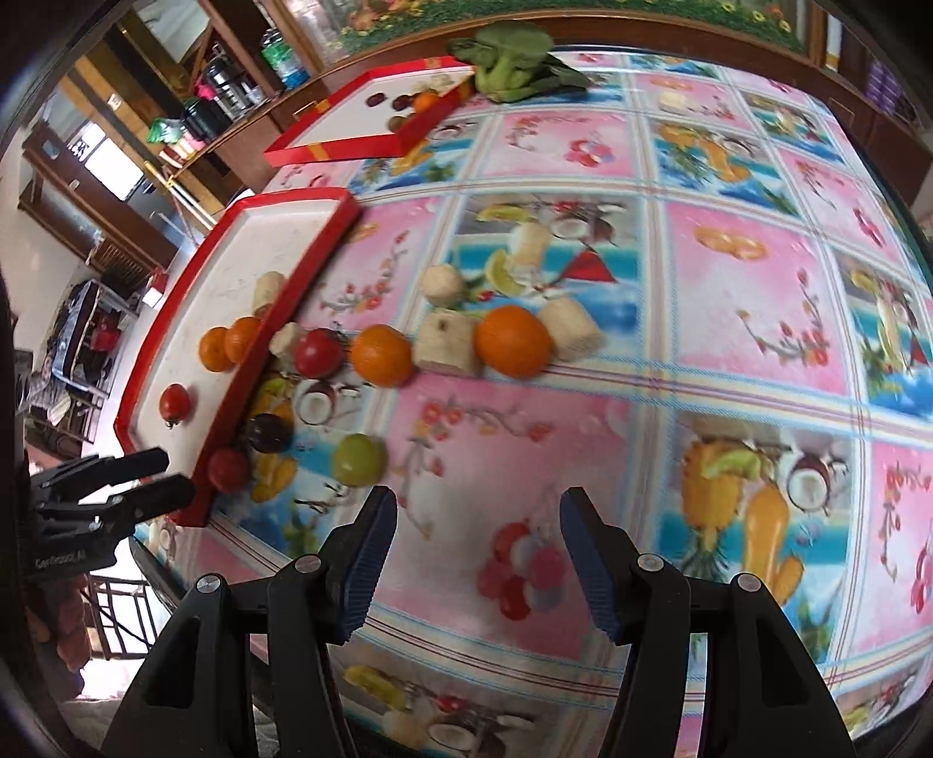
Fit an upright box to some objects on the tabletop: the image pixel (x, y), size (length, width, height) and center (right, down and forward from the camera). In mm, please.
- green round fruit: [360, 459], [27, 24, 20], [-55, 43, 178] mm

